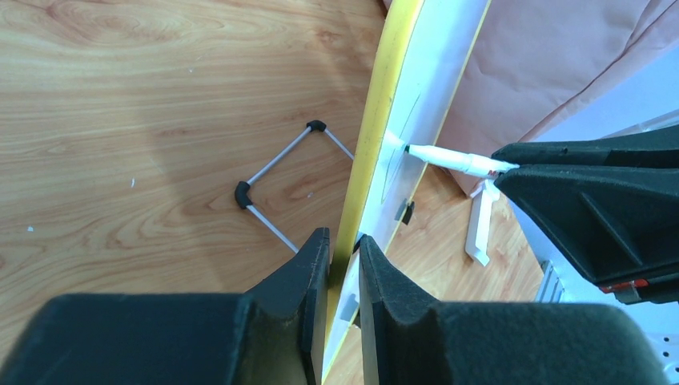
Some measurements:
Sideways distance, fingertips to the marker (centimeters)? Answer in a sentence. The arm's lateral step to align the jaws with the marker is 6.0 centimeters right.
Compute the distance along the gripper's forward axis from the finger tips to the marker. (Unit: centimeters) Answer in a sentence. In the pointing direction, the distance still to close between the jaws and the marker is 3.3 centimeters.
